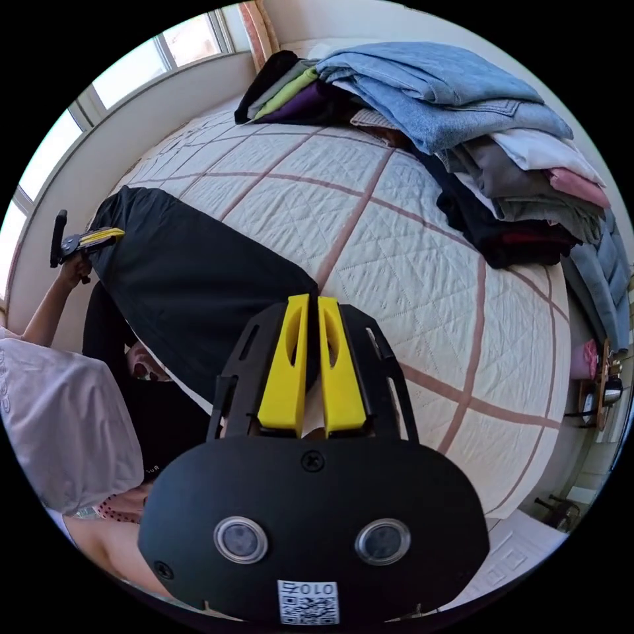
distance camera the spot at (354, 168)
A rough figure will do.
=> 25 centimetres
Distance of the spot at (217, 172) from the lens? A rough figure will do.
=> 29 centimetres
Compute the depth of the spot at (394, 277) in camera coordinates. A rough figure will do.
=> 19 centimetres
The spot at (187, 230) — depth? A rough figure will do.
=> 23 centimetres
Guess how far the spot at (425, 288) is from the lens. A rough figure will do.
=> 19 centimetres
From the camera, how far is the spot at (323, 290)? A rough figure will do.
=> 19 centimetres
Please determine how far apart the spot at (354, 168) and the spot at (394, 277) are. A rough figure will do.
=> 23 centimetres
